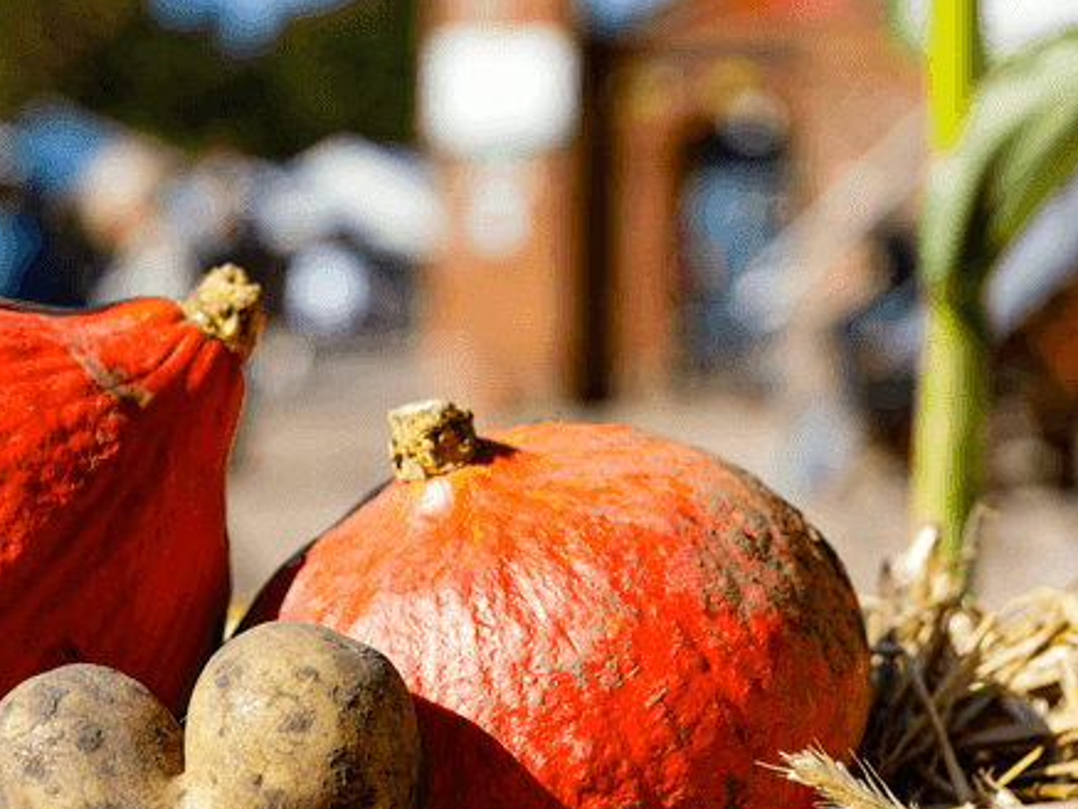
front-most of the heart-shaped potato, the point at (960, 447) ... the heart-shaped potato
the smaller orange pumpkin near (590, 635) camera depth ... 64.0 cm
distance camera to the point at (501, 612) ... 64.3 cm
